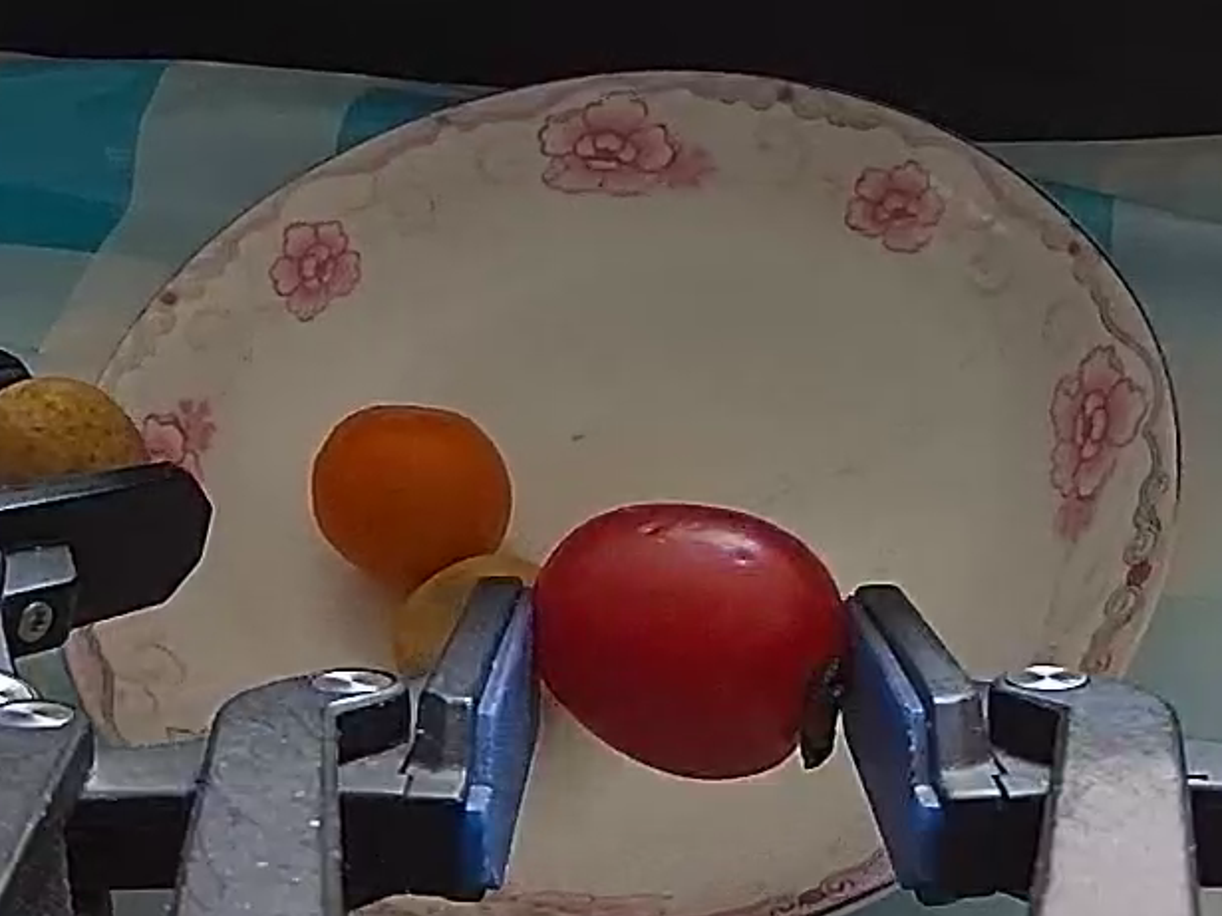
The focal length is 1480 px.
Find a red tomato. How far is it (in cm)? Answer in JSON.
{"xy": [686, 630], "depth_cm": 12.9}
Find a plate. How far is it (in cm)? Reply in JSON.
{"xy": [775, 299], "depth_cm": 27.8}
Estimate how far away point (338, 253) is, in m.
0.284
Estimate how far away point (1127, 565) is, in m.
0.201
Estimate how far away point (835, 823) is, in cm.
19.1
